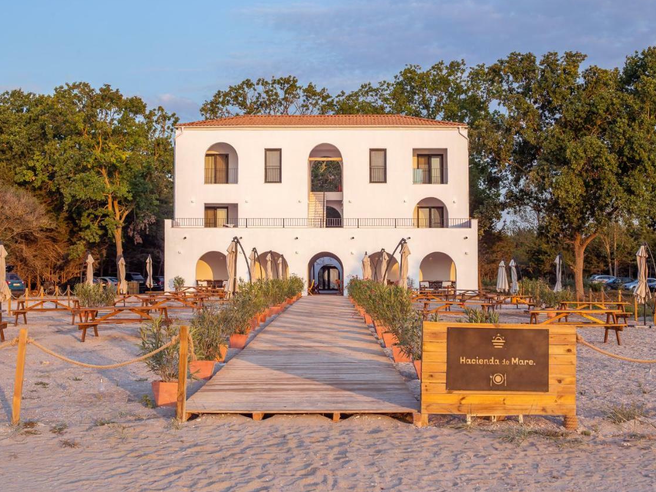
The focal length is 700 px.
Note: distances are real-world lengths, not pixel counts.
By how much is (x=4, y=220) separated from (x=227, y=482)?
32.7 meters

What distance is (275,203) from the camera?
3476cm

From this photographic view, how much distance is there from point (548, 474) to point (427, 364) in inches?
61.1

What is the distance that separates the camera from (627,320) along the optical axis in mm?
18061

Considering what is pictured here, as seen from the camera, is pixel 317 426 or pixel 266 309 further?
pixel 266 309

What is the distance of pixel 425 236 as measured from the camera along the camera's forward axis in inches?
1246

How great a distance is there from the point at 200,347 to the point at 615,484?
5.73 m

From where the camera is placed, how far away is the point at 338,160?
36571 millimetres

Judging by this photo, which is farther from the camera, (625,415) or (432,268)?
(432,268)

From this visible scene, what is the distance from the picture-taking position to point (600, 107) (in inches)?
1205

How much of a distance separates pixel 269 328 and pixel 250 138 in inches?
885

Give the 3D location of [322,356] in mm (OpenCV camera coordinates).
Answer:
(-72, 1597, 10114)

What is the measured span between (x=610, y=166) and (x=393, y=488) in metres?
27.6

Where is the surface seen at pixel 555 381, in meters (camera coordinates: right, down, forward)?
(2.11, 1.26, 6.49)

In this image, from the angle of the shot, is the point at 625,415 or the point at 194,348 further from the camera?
the point at 194,348

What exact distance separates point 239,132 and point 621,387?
94.3 feet

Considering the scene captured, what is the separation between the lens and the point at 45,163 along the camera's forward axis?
36.9 m

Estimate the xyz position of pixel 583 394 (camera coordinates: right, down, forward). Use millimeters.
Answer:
(3031, 1758, 8296)

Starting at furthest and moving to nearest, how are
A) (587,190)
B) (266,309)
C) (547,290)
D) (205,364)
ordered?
(587,190) > (547,290) > (266,309) > (205,364)

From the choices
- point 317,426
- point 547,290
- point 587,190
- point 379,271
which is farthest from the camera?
point 587,190

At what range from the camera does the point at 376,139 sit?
3494 centimetres

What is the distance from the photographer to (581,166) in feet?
97.9

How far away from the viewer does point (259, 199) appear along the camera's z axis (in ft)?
114
